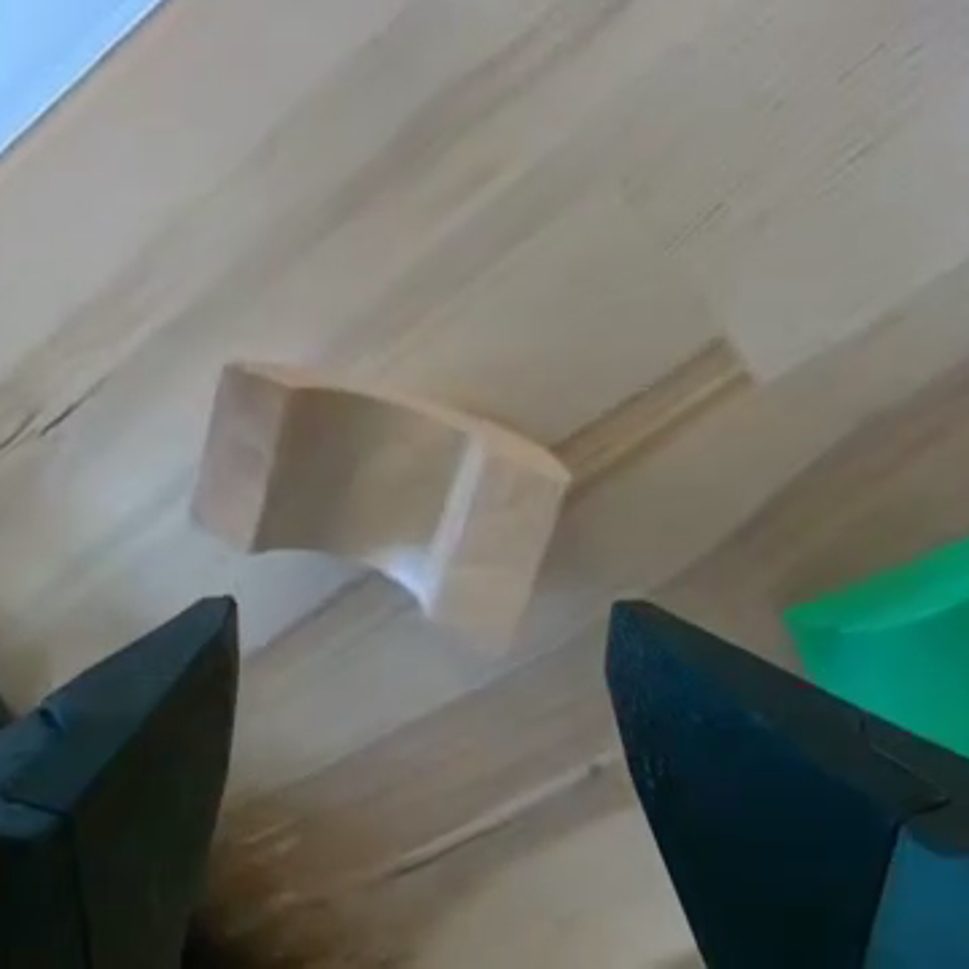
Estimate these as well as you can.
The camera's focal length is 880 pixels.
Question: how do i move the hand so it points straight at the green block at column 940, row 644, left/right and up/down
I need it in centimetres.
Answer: right 8.0 and down 1.2

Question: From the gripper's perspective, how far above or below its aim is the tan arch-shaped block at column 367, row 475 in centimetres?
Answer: up 0.6

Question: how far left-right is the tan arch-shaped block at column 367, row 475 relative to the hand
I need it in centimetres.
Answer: left 0.9

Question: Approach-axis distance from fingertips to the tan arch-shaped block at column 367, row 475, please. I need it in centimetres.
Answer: 4.9

